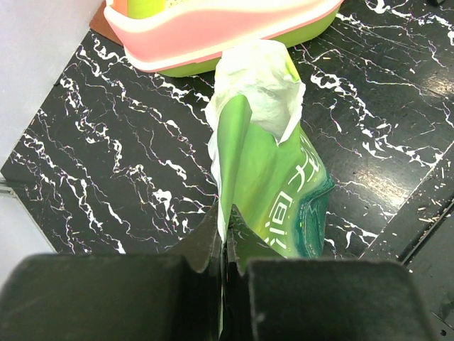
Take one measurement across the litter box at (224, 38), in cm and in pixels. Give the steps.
Actual size ≈ 28.0 cm
Opposite edges: (119, 38), (311, 38)
Apparent size = 311 - 119 = 192 px
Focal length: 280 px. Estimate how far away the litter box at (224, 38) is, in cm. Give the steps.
Distance from the camera = focal length × actual size / apparent size = 280 × 28.0 / 192 = 40.8 cm
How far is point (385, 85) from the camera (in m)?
0.376
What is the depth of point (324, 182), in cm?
25.7
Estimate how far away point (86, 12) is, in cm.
59.6
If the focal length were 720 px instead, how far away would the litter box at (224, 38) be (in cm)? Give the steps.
Distance from the camera = focal length × actual size / apparent size = 720 × 28.0 / 192 = 105.0 cm
